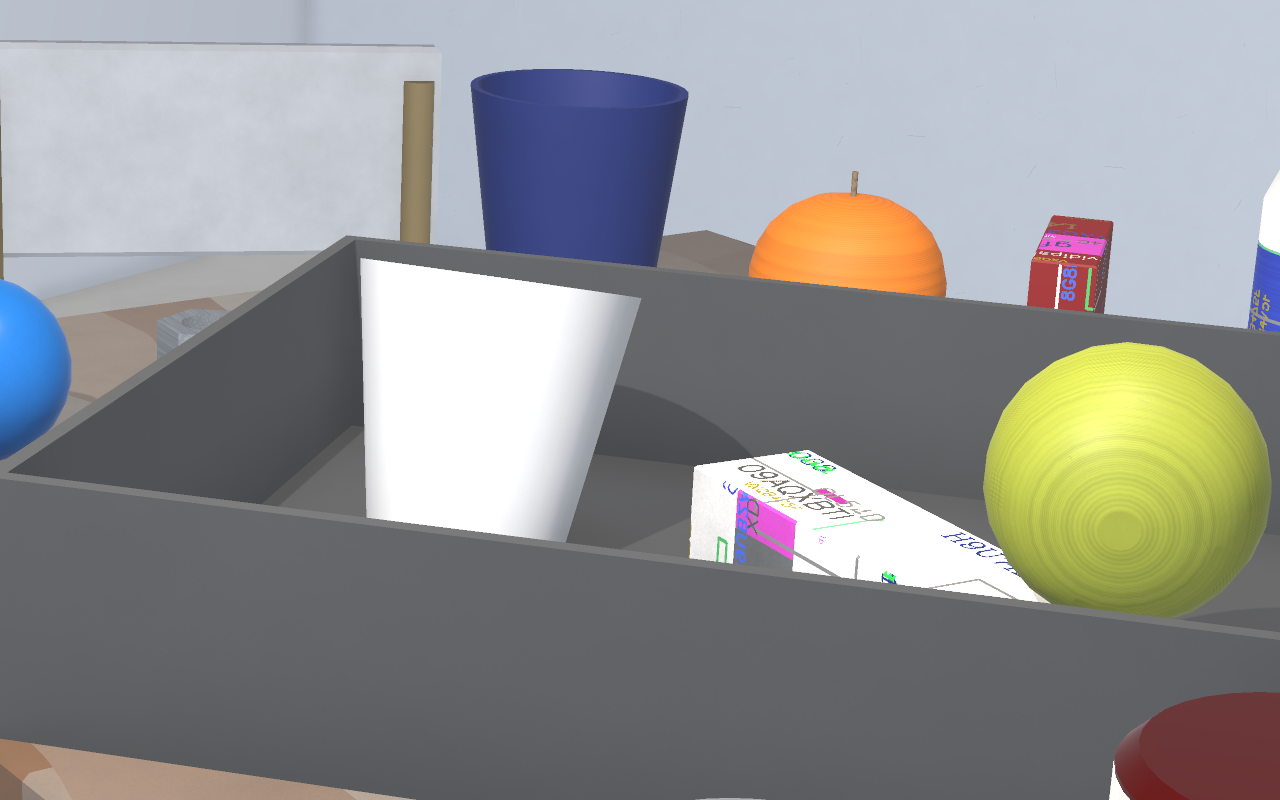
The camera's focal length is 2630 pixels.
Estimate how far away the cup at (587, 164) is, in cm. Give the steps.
Actual size ~ 8.2 cm
Edges: (477, 153), (673, 173)
Size in pixels = sqrt((673 - 477)**2 + (173 - 153)**2) = 197 px
Depth = focal length * actual size / size in pixels = 2630 * 8.2 / 197 = 109.5 cm
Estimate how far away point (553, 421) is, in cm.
82.2
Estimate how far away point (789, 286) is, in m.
0.939
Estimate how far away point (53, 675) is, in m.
0.707
